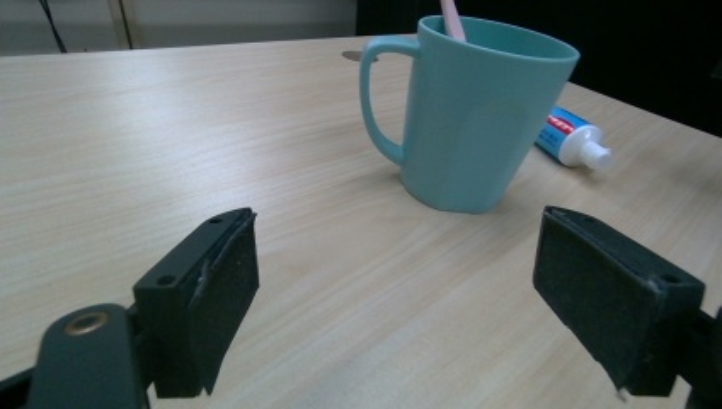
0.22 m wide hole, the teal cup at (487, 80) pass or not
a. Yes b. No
a
